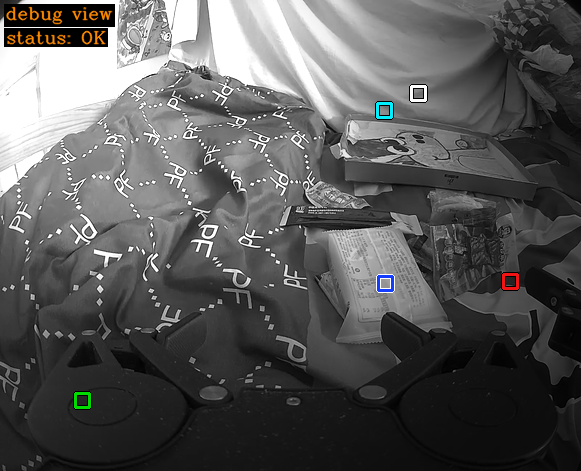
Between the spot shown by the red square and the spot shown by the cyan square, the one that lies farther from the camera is the spot shown by the cyan square.
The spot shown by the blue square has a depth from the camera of 233 mm.
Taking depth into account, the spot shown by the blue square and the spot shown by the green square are 232 mm apart.
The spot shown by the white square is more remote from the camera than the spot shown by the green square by 463 mm.
